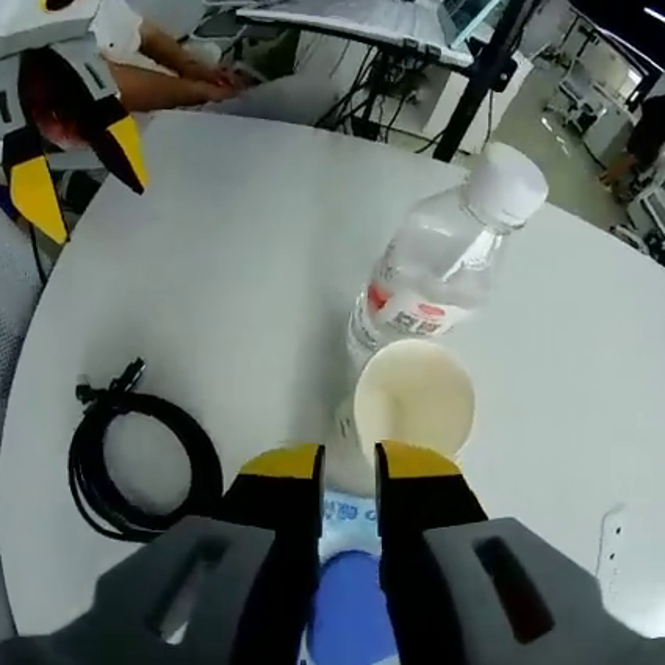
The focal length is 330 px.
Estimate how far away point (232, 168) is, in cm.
30.7
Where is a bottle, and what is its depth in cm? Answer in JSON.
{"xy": [431, 280], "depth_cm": 14.1}
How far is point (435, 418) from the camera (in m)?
0.168
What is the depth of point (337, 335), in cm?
24.8
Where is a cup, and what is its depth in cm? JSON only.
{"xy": [413, 391], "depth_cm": 18.4}
